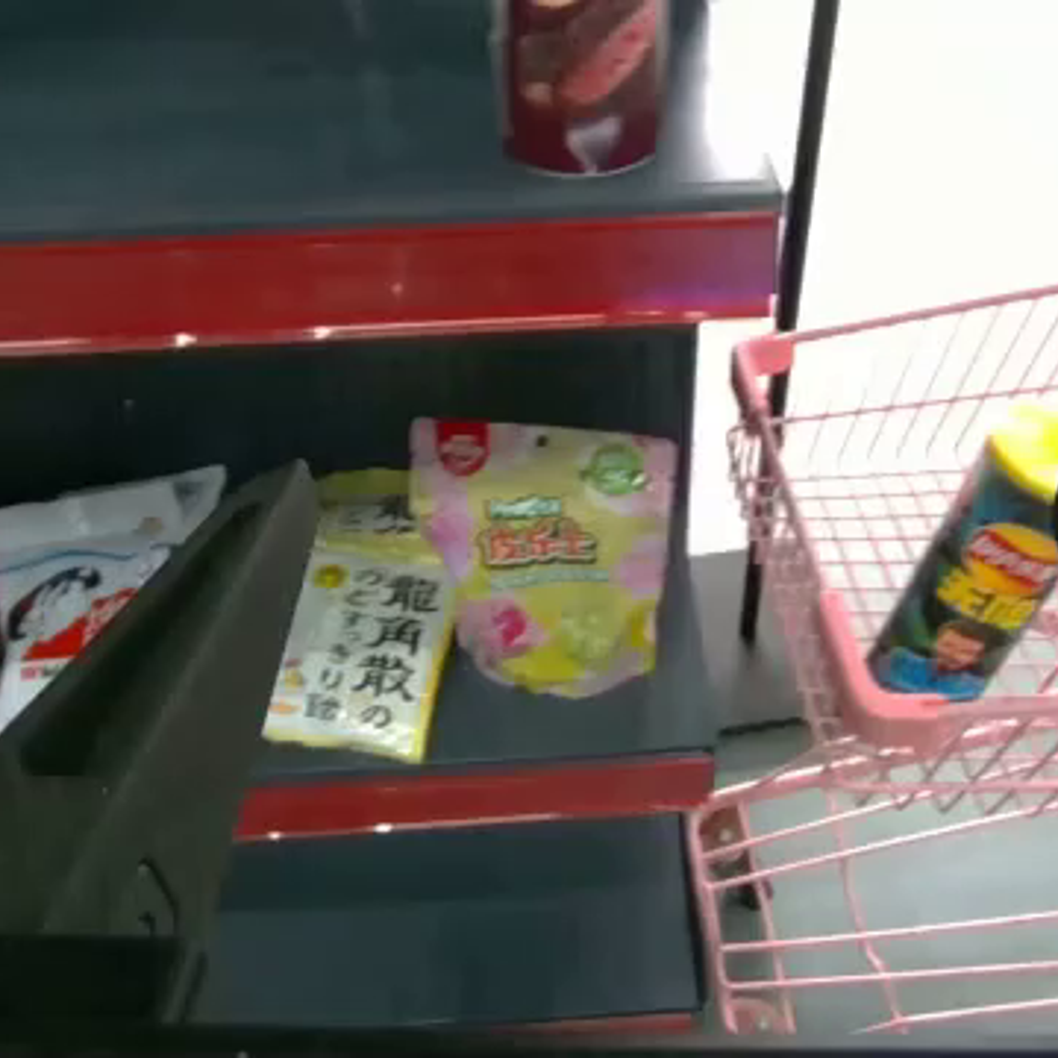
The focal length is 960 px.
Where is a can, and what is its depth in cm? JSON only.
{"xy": [991, 568], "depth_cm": 46.1}
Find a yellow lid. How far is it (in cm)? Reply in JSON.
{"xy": [1041, 439], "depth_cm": 43.3}
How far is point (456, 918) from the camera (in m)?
0.994
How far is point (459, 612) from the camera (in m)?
0.689
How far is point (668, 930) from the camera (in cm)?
98.1
